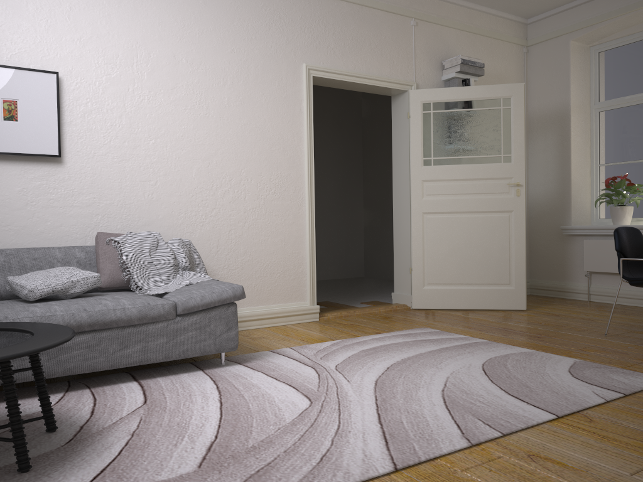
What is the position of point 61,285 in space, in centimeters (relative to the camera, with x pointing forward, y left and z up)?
(310, 157, -25)

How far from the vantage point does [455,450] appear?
205 cm

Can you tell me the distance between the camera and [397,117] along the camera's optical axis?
567 centimetres

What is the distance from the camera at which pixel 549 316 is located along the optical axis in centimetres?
500

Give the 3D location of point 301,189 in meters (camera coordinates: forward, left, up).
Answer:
(4.87, 0.37, 0.46)

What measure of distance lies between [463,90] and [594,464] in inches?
161

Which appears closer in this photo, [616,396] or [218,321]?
[616,396]

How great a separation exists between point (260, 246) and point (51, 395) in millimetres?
2137

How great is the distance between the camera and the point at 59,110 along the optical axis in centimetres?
376

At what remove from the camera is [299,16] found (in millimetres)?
4844

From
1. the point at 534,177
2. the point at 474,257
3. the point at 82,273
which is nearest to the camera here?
the point at 82,273

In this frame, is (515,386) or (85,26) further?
(85,26)

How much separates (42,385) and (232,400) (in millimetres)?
828

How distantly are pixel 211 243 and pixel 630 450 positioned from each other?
10.8ft

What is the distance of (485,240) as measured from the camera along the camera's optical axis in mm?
5372

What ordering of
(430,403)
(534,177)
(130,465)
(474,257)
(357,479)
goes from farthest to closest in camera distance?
1. (534,177)
2. (474,257)
3. (430,403)
4. (130,465)
5. (357,479)

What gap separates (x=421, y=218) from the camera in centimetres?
548

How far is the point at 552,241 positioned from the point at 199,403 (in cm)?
483

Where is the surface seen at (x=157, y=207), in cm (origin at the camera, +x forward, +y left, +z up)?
(420, 141, 26)

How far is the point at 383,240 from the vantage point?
892cm

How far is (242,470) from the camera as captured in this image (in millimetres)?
1902

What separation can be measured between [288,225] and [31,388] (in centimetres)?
238

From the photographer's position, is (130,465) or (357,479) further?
(130,465)
